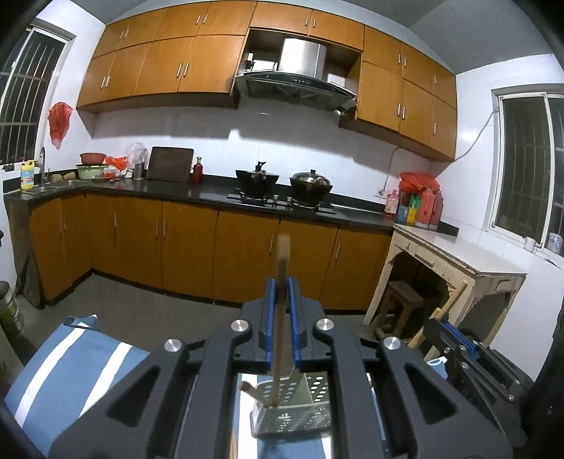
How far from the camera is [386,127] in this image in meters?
1.395

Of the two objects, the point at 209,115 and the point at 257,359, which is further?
the point at 209,115

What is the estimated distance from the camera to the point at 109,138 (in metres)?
1.542

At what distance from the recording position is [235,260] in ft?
4.517

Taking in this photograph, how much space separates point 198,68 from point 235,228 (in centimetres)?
122.9

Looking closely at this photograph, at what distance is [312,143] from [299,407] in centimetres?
184.9

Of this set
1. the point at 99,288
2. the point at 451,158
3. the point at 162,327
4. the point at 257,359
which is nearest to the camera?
the point at 257,359

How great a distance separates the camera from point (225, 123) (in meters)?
1.653

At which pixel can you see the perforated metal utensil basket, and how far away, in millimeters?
(310, 413), 189 millimeters

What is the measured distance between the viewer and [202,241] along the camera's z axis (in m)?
1.320

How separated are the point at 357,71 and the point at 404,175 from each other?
3.546 feet

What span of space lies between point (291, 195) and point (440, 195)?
4.694 ft

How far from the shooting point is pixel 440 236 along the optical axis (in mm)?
1242

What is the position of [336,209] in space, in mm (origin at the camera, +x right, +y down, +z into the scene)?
(436, -167, 1674)

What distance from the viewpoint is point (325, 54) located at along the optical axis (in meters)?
1.257

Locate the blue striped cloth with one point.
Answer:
[71, 371]

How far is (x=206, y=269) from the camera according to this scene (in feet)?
4.532

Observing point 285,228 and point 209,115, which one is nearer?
point 285,228

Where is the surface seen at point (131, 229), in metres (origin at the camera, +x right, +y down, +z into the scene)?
(-1.048, -0.004, 1.253)

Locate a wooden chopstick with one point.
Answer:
[280, 300]
